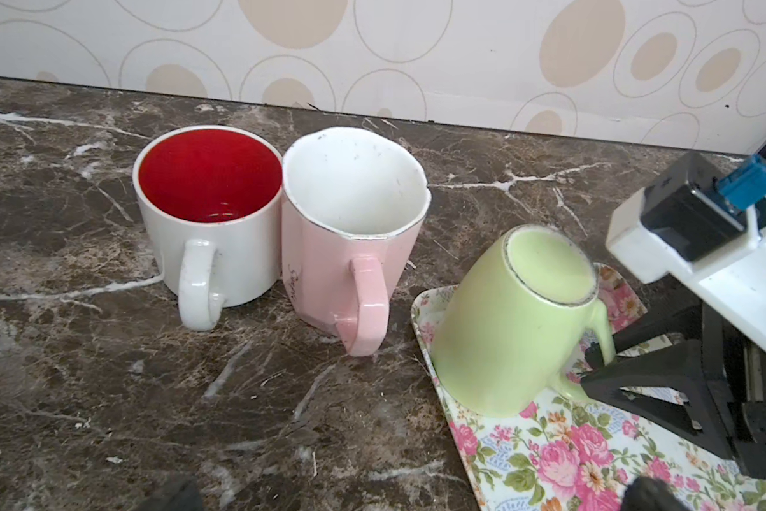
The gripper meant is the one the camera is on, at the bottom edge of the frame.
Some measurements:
Seen from the wrist camera, the pink mug @ (354,208) is offset from the fingertips by 3.8 cm to the left.
Aligning the fingers with the red-lined mug @ (205,173), as seen in the wrist camera, takes a vertical move of 0.5 cm up.
From the hand's current position, the green mug @ (524,306) is to the right.
Counting only the direction the gripper points, the green mug @ (524,306) is ahead of the jaw tips by 13.3 cm.
The side-to-side move that centers the gripper on the red-lined mug @ (205,173) is 14.0 cm to the left.
The remaining forward travel before the fingers are even with the pink mug @ (354,208) is 20.7 cm.
Only counting the approach direction, the flowered tray @ (553,462) is forward of the fingertip plane by 13.0 cm.
The lateral correction needed for the flowered tray @ (553,462) is to the right.
